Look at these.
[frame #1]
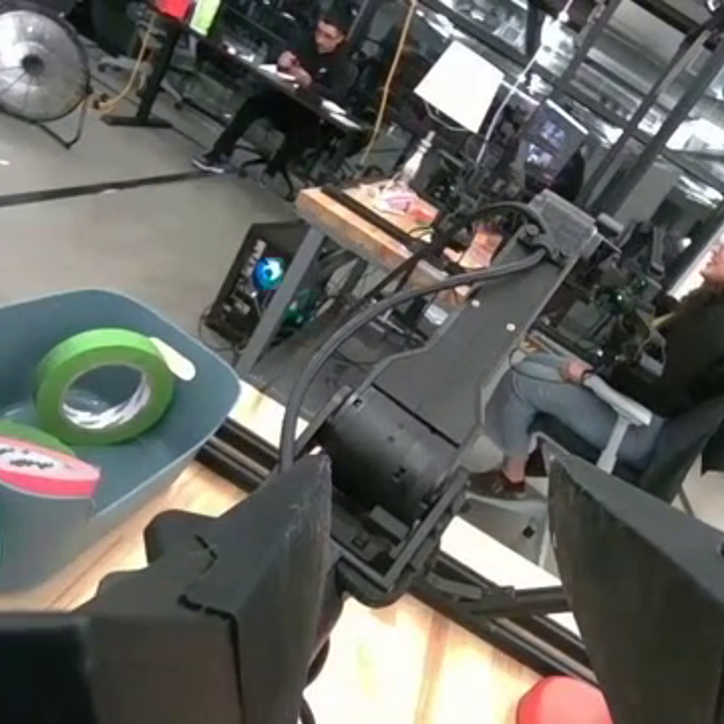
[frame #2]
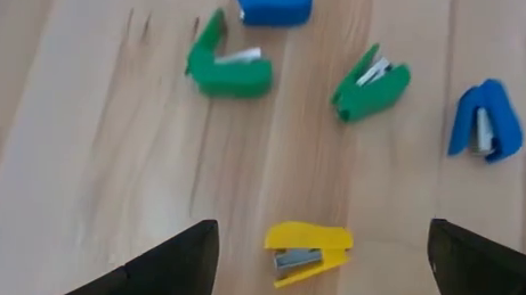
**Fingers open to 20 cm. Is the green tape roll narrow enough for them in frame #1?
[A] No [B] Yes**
[B]

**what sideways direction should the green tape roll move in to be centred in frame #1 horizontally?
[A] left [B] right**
[B]

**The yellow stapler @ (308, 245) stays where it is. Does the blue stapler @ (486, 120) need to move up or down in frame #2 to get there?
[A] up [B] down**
[B]

